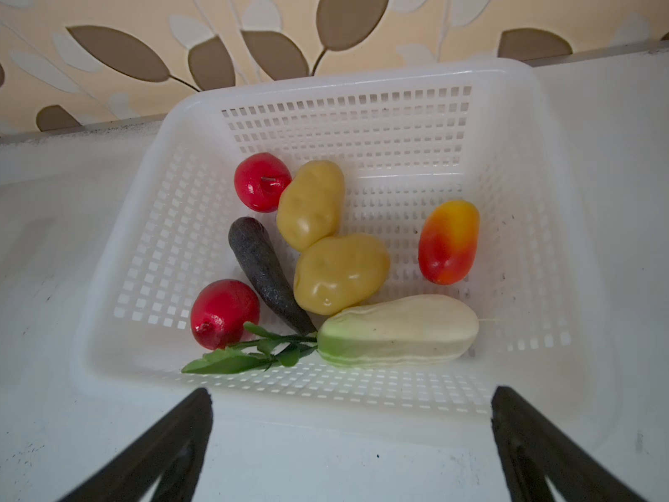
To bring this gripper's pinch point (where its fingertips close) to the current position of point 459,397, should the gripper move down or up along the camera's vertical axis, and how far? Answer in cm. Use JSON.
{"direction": "down", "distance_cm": 4.0}

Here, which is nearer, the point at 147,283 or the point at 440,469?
the point at 440,469

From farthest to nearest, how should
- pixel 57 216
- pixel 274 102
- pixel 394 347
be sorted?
pixel 57 216, pixel 274 102, pixel 394 347

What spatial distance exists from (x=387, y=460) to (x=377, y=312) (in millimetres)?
116

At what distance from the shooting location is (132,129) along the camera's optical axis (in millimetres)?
484

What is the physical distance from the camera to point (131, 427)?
0.981ft

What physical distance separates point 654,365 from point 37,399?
0.596 meters

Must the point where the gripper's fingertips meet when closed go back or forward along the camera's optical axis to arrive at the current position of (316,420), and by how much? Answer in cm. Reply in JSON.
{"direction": "forward", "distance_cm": 6.9}

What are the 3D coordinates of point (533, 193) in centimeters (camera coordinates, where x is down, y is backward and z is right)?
(-4.1, -20.1, 14.9)

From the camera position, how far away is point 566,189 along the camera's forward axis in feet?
0.575

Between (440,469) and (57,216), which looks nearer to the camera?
(440,469)

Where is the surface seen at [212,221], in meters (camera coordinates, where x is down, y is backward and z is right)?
(-0.031, -0.328, -0.136)

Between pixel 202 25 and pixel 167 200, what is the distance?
0.817ft

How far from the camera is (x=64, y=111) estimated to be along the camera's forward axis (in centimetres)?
52.6

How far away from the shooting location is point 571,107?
1.013 ft

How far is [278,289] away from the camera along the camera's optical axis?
27.3 cm

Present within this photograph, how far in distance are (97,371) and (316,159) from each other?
0.259 m

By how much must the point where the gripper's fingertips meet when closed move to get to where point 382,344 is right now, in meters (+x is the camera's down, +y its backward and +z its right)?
(0.019, -0.122, 0.033)

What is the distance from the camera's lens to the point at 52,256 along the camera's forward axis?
41.4cm

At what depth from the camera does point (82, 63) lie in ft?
1.445

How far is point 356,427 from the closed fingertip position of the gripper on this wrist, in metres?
0.077

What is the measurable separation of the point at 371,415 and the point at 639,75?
0.462 m

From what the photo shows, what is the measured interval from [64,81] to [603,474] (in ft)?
2.304

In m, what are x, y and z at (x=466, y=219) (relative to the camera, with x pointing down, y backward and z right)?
(-0.026, -0.243, 0.118)

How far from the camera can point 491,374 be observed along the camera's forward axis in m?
0.227

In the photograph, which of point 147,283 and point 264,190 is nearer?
point 147,283

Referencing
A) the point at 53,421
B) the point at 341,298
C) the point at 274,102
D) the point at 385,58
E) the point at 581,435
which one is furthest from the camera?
the point at 385,58
